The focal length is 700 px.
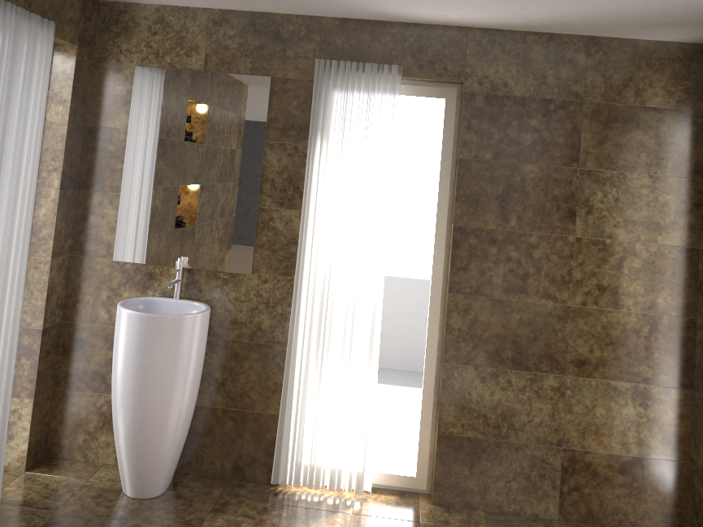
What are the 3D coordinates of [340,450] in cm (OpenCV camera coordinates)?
(-6, 93, 391)

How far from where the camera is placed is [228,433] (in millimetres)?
3988

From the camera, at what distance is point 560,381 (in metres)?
3.82

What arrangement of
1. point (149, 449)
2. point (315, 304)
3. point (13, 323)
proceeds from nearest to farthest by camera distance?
point (13, 323), point (149, 449), point (315, 304)

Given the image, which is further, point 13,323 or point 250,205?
point 250,205

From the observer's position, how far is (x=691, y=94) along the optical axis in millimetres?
3586

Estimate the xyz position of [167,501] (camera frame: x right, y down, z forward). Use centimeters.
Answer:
(-89, 112, 372)

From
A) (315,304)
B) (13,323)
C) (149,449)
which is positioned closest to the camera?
(13,323)

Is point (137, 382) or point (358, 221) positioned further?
point (358, 221)

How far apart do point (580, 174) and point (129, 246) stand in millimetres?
2454

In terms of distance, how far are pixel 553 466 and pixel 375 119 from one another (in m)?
1.99

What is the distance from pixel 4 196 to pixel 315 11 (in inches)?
69.2

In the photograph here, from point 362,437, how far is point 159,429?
39.8 inches

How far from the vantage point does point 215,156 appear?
3.81 meters

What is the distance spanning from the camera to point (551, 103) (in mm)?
3645

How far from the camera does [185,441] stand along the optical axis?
401 centimetres

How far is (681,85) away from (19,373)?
3757 mm

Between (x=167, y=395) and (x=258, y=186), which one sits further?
(x=258, y=186)

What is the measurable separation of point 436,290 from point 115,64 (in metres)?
2.17

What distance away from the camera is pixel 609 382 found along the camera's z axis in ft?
12.5

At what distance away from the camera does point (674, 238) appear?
12.1ft

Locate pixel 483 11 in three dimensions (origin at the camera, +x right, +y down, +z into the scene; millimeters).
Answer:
(646, -1215, 3265)

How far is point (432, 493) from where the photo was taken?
12.9 feet
